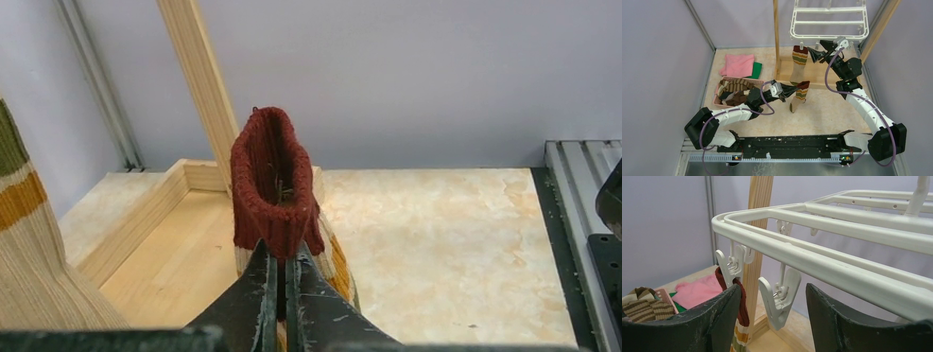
closer to viewer pixel x=123, y=169 vs pixel x=42, y=156:
pixel x=42, y=156
camera range to pixel x=337, y=185 (inches):
26.8
pixel x=20, y=305 depth value (inches):
8.5
